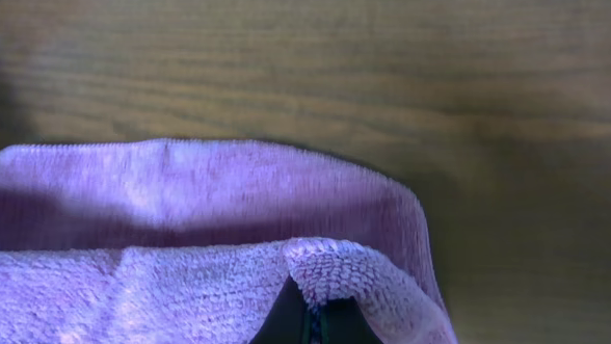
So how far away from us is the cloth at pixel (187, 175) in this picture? Its depth is about 21.4 cm.
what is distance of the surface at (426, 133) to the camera It's 21.1 cm away.
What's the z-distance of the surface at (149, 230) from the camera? Its depth is about 20.6 cm.
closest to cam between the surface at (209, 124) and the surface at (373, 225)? The surface at (373, 225) is closest.
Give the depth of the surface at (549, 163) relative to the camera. About 19.6 cm.
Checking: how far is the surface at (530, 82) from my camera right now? It's roughly 21.4 cm from the lens.
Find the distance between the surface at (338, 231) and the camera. Estimated at 19.2 cm.
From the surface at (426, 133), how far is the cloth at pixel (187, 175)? I'd say 15.3 cm.
